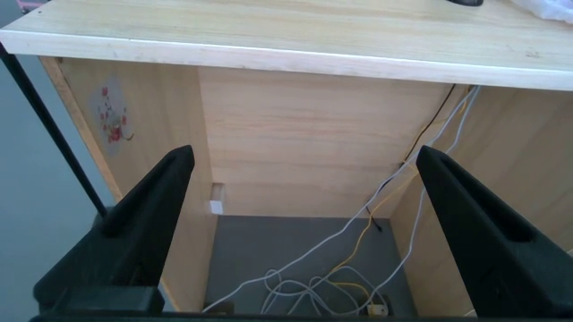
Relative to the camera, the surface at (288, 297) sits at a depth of 104.4 cm.
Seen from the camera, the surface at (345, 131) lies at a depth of 92.6 cm.
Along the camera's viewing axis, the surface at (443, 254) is 91.4 cm out.
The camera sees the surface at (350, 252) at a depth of 116.0 cm.
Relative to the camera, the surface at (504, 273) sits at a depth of 8.0 cm.
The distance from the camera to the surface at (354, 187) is 112.6 cm.
